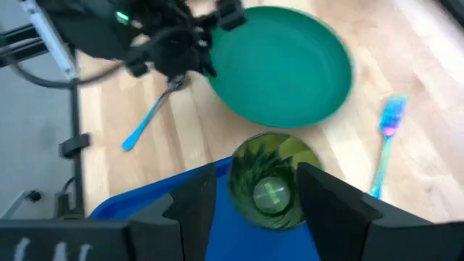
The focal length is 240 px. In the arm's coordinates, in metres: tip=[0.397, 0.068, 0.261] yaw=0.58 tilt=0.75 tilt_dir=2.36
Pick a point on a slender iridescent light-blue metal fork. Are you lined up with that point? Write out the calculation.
Slender iridescent light-blue metal fork: at (394, 111)
Where the gripper would land, going straight down: (274, 207)
Error right in the picture: about 0.196 m
Error up in the picture: about 0.143 m
Picture right, in the arm's axes = (cos(yaw), sin(yaw)) = (cos(0.58), sin(0.58)) = (0.836, 0.548)
Picture up, in the arm's axes = (-sin(yaw), cos(yaw)) = (-0.548, 0.836)
Move = error right * picture right + error up * picture up = 0.196 * (0.836, 0.548) + 0.143 * (-0.548, 0.836) = (0.085, 0.227) m
Goal = tip + move = (0.397, 0.068) + (0.085, 0.227) = (0.482, 0.295) m
Distance to move = sqrt(0.085^2 + 0.227^2) = 0.242 m
Lined up (within 0.02 m)? 0.242 >= 0.02, so no
